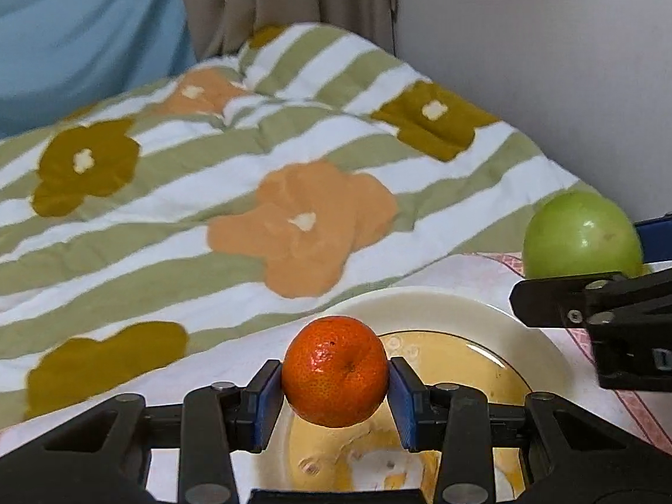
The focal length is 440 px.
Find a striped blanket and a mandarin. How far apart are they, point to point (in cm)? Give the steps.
Striped blanket: at (202, 209), depth ≈ 67.4 cm
Mandarin: at (336, 375), depth ≈ 13.5 cm
Difference in the image plane ≈ 25.2 cm
Depth difference = 67.4 − 13.5 = 53.9 cm
Distance = √(difference in the image plane² + depth difference²) = √(25.2² + 53.9²) = 59.5 cm
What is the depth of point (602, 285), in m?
0.114
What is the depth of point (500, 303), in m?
0.315
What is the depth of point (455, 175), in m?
0.697
